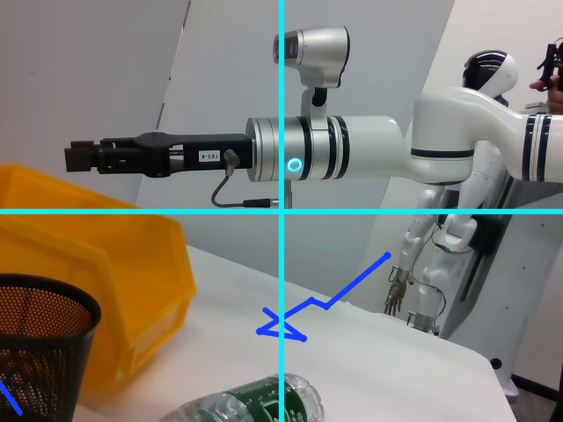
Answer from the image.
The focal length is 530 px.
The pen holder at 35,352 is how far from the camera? 282 millimeters
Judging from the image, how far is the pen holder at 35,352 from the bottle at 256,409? 152 millimeters
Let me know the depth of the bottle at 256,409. 365 millimeters
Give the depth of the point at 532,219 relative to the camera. 1900 millimeters
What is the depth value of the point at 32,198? 526 millimeters
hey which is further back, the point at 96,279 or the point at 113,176 the point at 113,176
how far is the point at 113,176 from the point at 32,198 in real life 276 millimeters
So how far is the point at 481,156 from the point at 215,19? 1317 millimeters
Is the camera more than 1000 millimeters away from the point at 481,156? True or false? true
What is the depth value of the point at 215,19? 833 millimeters
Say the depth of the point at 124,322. 389 millimeters
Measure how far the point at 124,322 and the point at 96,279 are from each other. 37 millimeters
